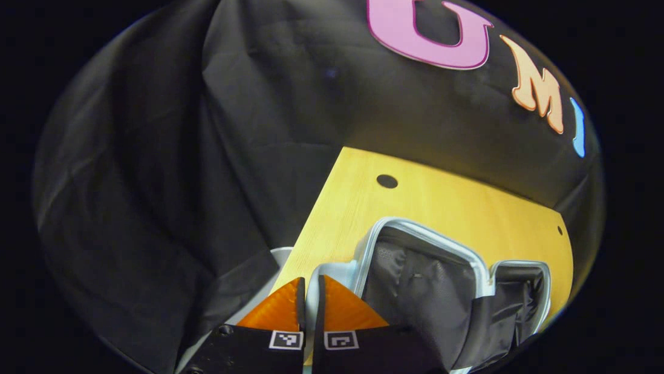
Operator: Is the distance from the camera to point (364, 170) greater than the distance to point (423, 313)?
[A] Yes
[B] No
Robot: A
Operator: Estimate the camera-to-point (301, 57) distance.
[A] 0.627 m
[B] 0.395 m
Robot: B
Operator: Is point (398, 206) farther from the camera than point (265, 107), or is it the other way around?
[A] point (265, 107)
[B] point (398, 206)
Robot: A
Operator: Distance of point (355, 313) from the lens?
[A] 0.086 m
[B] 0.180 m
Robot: A
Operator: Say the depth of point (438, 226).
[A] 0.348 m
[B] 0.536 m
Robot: A
